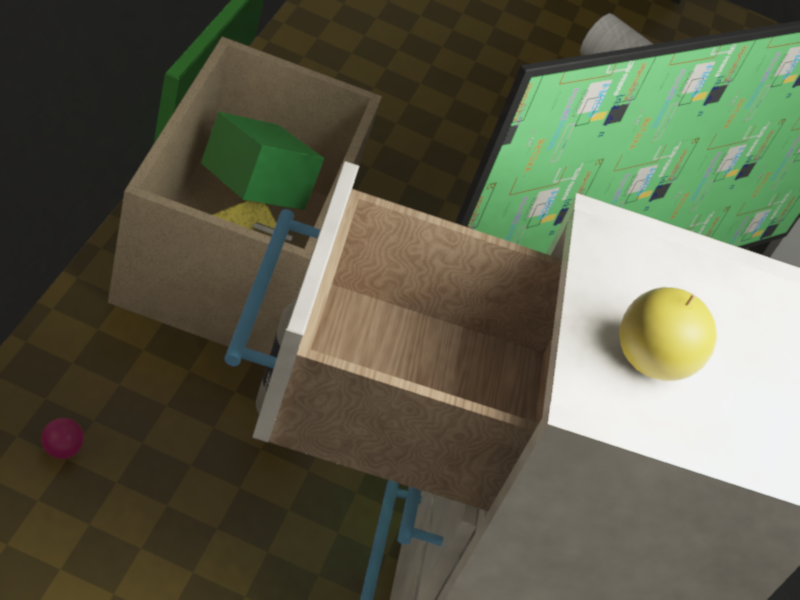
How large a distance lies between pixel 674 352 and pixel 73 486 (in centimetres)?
64.6

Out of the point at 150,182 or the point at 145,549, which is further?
the point at 150,182

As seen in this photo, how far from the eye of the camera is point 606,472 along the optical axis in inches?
32.73

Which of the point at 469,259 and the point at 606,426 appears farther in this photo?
the point at 469,259

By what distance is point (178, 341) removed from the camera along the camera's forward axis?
1363 millimetres

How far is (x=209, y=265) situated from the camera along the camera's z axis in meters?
1.297

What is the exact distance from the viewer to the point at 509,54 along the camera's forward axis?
191.2 centimetres

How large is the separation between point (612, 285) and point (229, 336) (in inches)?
22.30

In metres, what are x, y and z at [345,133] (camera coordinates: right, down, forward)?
(-0.066, -0.201, 1.507)

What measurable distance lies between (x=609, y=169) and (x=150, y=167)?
18.38 inches

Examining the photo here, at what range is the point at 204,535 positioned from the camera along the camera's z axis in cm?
121.0

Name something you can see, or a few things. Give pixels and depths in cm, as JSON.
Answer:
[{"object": "ball", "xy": [62, 438], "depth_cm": 119.8}]

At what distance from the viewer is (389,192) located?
1622mm

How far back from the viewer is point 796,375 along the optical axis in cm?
90.4

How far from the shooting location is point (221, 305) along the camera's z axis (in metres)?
1.334

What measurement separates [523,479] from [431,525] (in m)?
0.251

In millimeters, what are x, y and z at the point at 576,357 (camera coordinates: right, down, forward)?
(121, 39, 856)

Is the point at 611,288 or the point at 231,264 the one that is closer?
the point at 611,288
